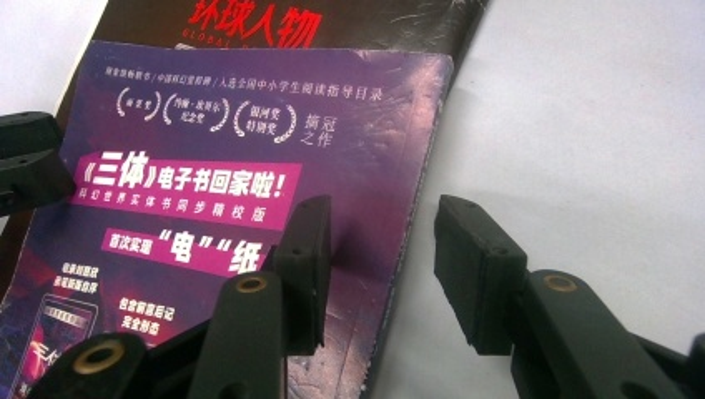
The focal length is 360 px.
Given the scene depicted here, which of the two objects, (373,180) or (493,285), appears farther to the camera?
(373,180)

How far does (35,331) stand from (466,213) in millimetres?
193

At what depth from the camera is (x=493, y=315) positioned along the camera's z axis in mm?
71

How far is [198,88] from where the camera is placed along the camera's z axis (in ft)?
0.467

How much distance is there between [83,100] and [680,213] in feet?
0.778

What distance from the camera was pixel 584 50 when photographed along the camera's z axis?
0.345 feet

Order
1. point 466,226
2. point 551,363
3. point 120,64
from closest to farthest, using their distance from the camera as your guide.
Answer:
point 551,363, point 466,226, point 120,64

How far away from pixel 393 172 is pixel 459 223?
0.078 ft

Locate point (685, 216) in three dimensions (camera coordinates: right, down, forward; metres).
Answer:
(0.083, 0.004, 0.089)

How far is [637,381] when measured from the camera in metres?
0.046

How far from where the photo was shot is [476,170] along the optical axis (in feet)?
0.364

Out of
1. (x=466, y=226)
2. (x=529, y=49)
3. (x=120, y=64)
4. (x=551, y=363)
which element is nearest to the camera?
(x=551, y=363)

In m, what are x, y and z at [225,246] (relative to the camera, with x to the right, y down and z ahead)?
(-0.042, 0.015, 0.119)

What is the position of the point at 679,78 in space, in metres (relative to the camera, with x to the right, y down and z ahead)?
(0.086, -0.032, 0.095)

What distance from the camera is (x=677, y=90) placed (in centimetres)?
9.5

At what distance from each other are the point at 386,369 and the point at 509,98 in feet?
0.300

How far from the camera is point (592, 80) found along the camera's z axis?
10.3 centimetres

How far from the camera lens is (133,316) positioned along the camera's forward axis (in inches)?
5.23

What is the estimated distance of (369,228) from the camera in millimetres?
96

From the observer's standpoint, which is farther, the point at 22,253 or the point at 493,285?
the point at 22,253

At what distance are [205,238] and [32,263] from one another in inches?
4.44

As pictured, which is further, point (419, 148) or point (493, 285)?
point (419, 148)

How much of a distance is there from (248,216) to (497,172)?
7.9 cm
